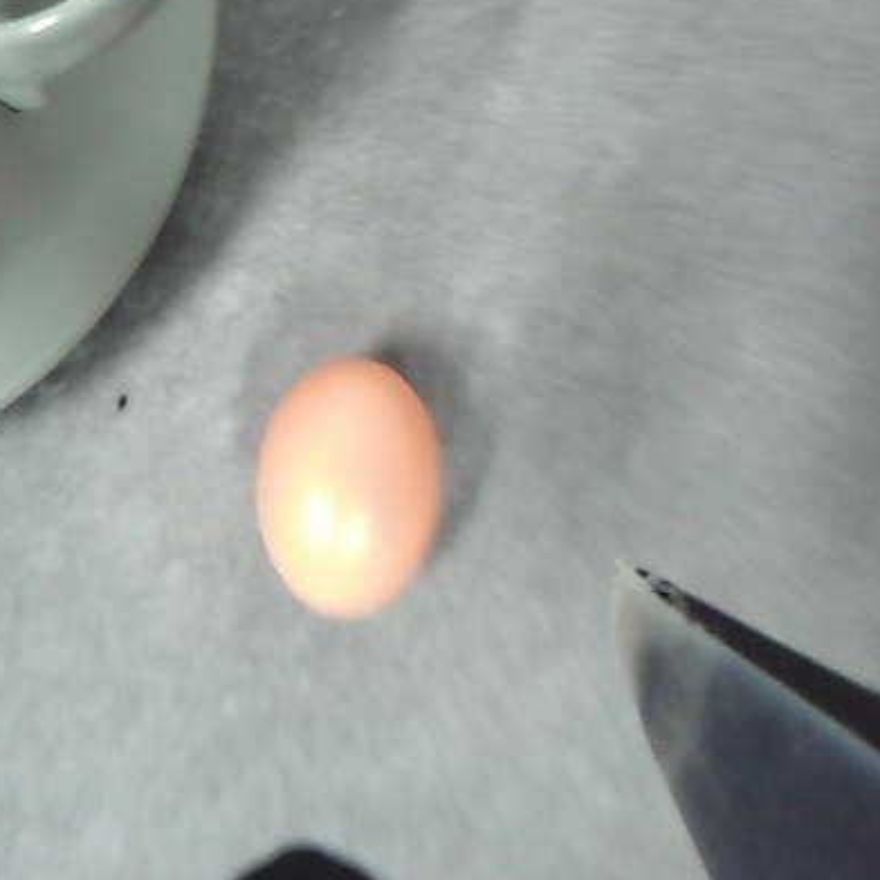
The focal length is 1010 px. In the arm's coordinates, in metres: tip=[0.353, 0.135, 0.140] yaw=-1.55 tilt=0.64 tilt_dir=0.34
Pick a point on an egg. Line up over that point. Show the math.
Egg: at (346, 483)
Going straight down, the gripper lands at: (385, 608)
Error right in the picture: about -0.006 m
Error up in the picture: about 0.027 m
Picture right, in the arm's axes = (cos(yaw), sin(yaw)) = (cos(-1.55), sin(-1.55)) = (0.021, -1.000)
Picture up, in the arm's axes = (-sin(yaw), cos(yaw)) = (1.000, 0.021)
Move = error right * picture right + error up * picture up = -0.006 * (0.021, -1.000) + 0.027 * (1.000, 0.021) = (0.027, 0.007) m
New position = tip + move = (0.353, 0.135) + (0.027, 0.007) = (0.380, 0.142) m
Length of the move = sqrt(0.027^2 + 0.007^2) = 0.028 m
Lined up to begin with (within 0.02 m)? 0.028 >= 0.02, so no
